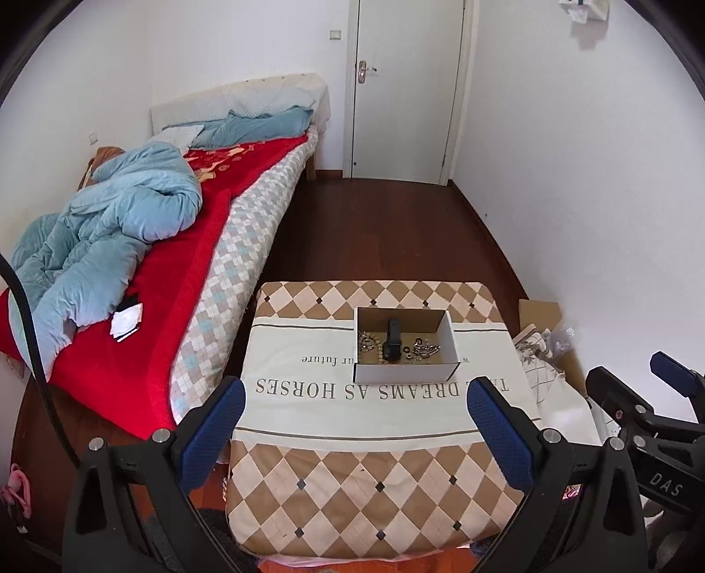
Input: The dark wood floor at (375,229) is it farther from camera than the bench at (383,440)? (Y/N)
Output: Y.
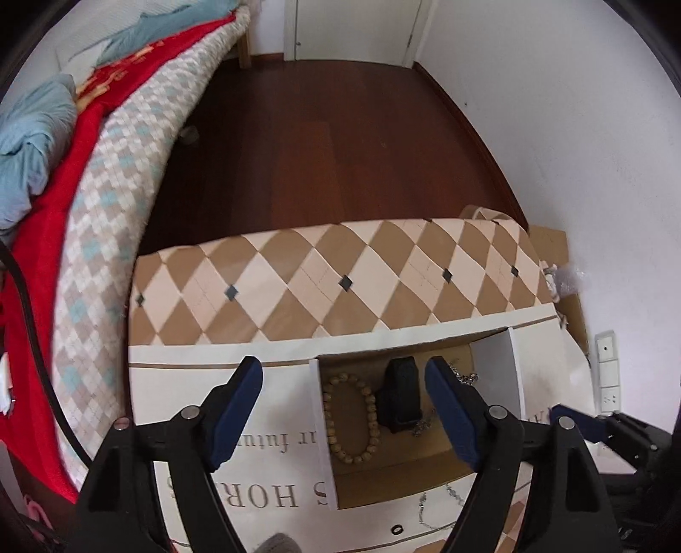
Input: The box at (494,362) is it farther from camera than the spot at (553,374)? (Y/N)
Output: N.
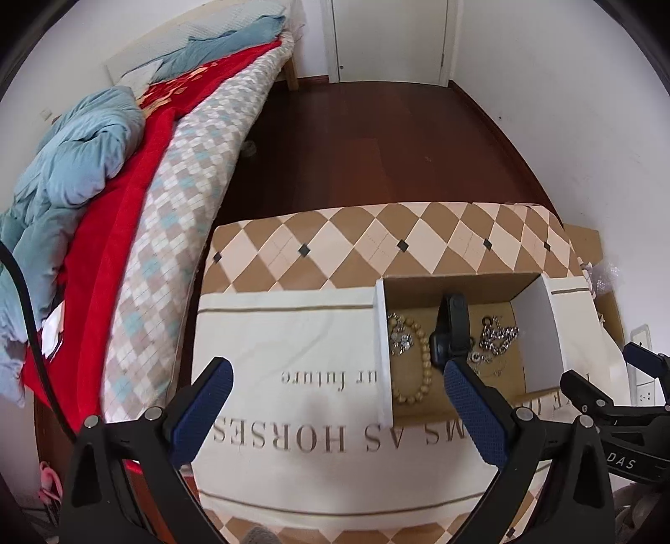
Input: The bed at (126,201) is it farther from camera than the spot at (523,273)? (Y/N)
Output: Y.
